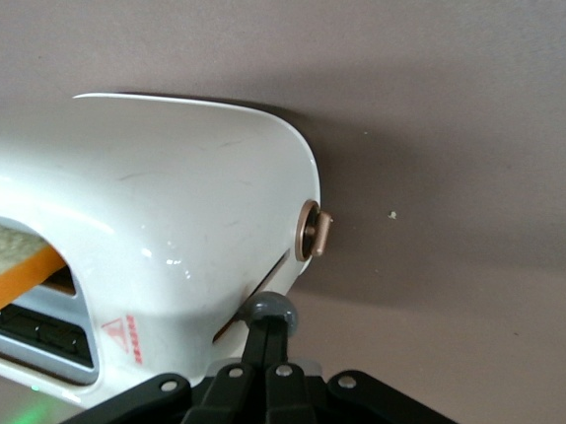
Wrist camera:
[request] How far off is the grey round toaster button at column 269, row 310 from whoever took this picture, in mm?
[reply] 158 mm
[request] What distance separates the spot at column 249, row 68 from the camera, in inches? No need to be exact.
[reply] 10 in
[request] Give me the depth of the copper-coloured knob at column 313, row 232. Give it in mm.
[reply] 238 mm
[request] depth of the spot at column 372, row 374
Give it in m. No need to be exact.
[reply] 0.32 m
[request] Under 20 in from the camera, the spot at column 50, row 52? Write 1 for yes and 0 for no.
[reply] 1
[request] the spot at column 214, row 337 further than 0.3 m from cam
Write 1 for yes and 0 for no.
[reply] 0
